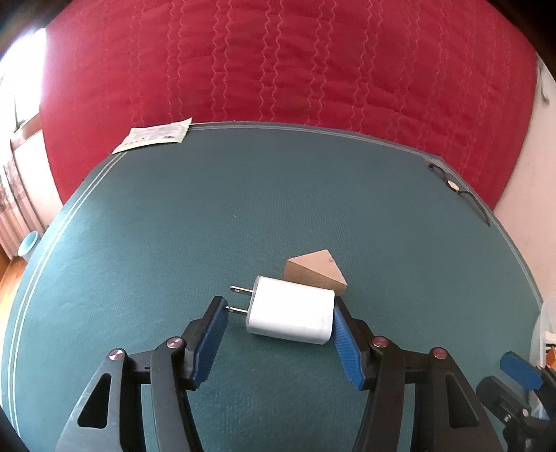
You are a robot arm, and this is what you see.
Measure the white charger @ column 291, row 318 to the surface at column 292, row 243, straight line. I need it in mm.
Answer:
I get 83 millimetres.
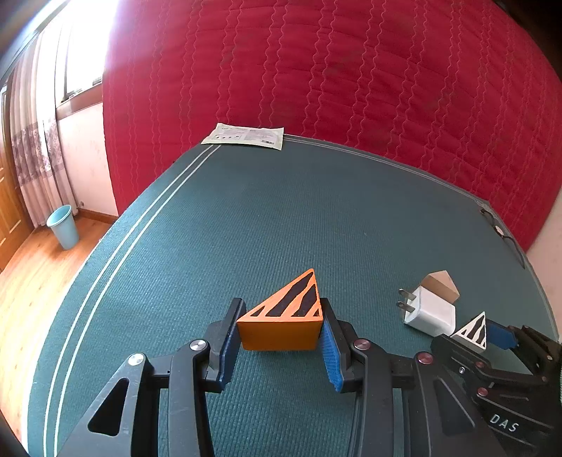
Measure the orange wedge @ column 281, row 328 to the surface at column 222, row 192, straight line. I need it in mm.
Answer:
I get 184 millimetres.
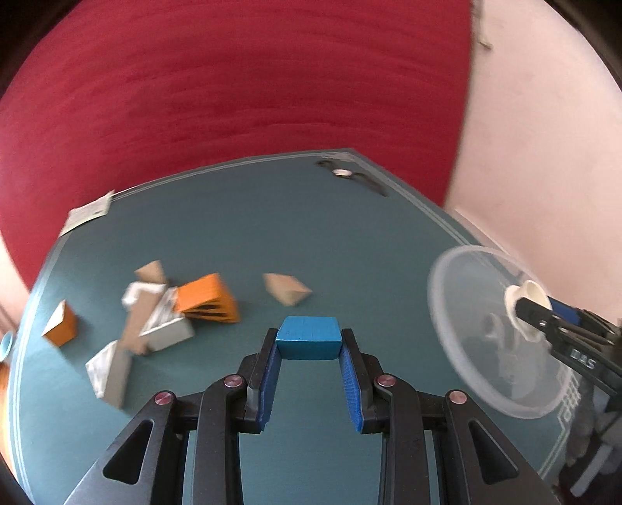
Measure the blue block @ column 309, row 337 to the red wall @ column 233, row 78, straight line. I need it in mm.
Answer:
I get 558 millimetres.
